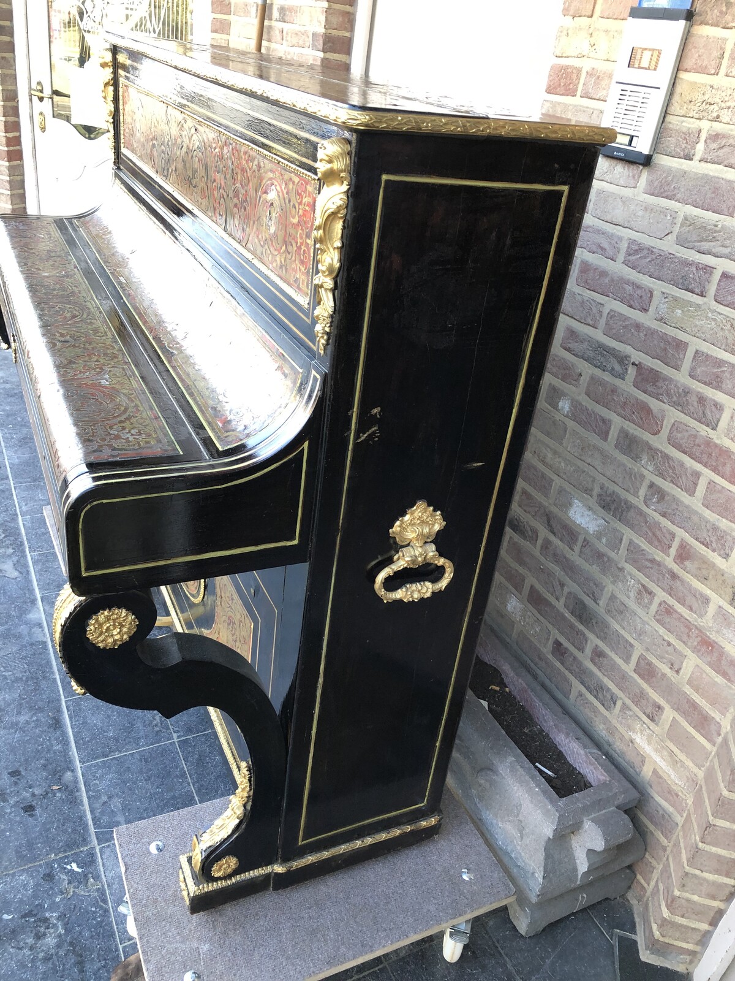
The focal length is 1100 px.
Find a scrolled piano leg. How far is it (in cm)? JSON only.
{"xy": [174, 690], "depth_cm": 189.6}
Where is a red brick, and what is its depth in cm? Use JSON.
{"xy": [669, 268], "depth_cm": 211.8}
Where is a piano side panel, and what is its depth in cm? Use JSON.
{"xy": [434, 451], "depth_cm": 184.3}
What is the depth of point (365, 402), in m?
1.737
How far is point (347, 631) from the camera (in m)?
1.962
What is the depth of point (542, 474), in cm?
253.7
